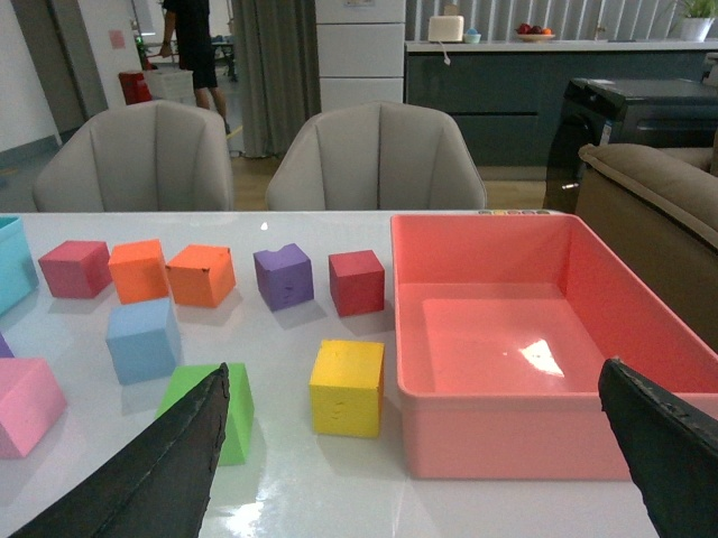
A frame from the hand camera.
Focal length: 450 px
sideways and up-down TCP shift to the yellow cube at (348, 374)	0.7 inches to the left, 7.8 inches down
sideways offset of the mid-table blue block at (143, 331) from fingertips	8.8 inches to the left
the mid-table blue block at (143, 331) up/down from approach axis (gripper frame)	7.9 inches down
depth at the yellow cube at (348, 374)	15.2 inches
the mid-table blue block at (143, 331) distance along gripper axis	11.0 inches
